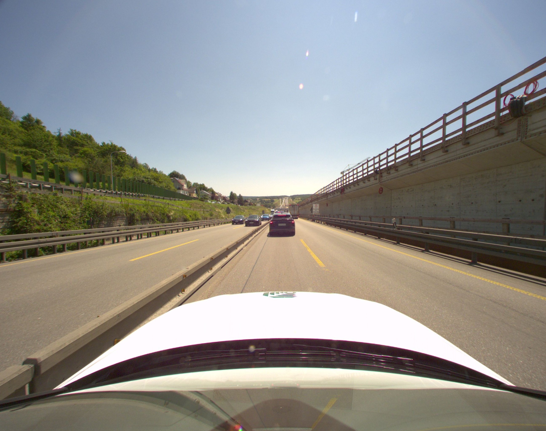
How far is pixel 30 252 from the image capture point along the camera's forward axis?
7.93m

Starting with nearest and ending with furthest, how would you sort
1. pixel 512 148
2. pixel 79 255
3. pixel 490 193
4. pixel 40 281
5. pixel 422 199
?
pixel 40 281, pixel 512 148, pixel 79 255, pixel 490 193, pixel 422 199

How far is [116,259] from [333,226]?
61.7ft

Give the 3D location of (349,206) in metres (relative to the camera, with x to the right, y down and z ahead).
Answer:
(9.93, -1.02, 27.69)

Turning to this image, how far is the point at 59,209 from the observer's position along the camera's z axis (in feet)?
33.0

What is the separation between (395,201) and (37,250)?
21173 millimetres

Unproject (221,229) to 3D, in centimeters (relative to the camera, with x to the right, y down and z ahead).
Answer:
(-561, 157, 2086)

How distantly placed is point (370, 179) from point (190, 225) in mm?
18326

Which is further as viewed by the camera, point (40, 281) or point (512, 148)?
point (512, 148)

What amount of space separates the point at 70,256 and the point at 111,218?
20.3 ft

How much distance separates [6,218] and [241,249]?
926 cm

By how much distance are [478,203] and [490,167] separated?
166 centimetres

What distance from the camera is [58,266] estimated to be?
251 inches

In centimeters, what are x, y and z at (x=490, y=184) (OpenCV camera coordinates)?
(944, -132, 904)

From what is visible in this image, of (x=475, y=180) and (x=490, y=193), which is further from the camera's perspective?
(x=475, y=180)

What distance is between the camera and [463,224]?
10404 millimetres

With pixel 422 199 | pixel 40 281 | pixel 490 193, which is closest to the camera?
pixel 40 281

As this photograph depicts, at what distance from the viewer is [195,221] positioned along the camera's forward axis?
2677cm

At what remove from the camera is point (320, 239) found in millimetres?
11795

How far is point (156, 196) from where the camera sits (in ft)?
87.9

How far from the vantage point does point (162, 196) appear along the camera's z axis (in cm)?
2911

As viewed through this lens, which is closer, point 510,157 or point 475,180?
point 510,157

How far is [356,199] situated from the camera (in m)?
25.4
